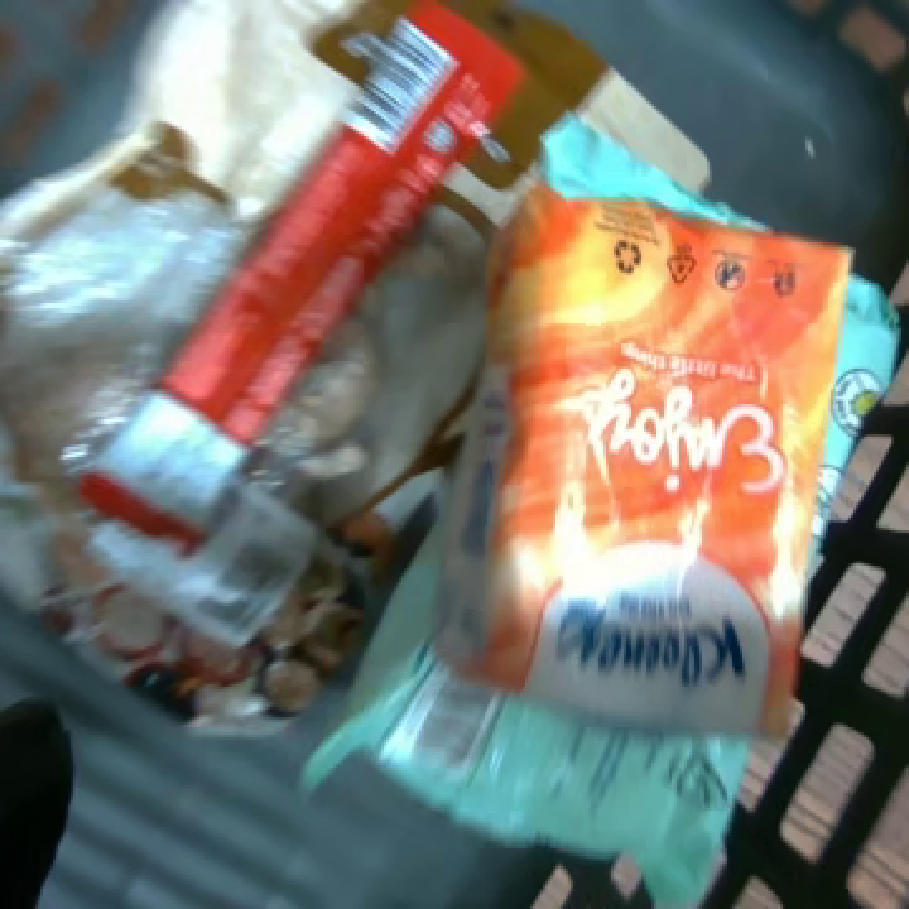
Cam view up-or-down from the gripper's centerline for the orange packet @ (x=650, y=481) ... up
the orange packet @ (x=650, y=481) lateral position vs fingertips (inches; positive means left) ... -0.9
measured depth of the orange packet @ (x=650, y=481) (inches) ... 4.5
